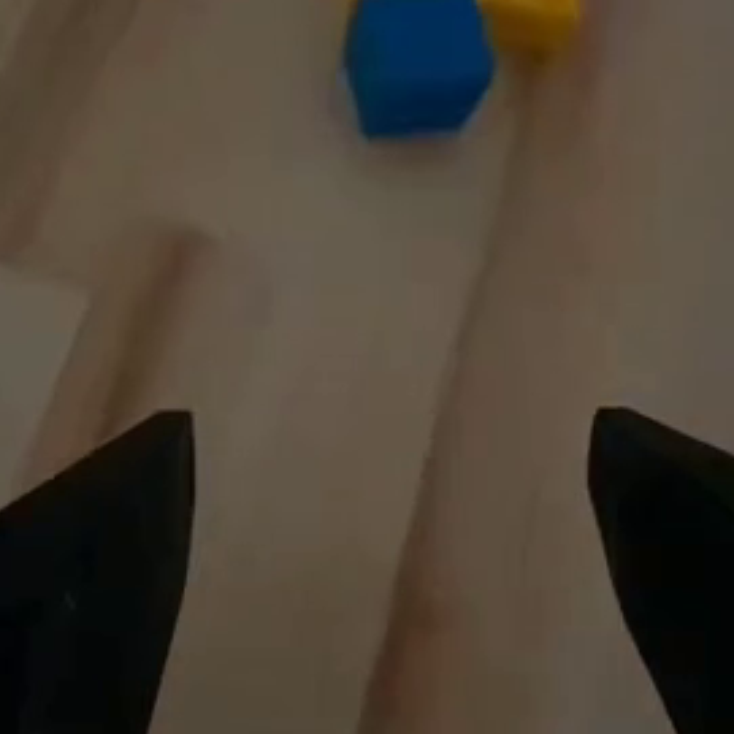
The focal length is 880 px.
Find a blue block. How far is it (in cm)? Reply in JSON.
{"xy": [418, 55], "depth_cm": 22.0}
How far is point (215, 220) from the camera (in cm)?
23.2
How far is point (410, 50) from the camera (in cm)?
22.1
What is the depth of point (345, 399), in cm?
22.3
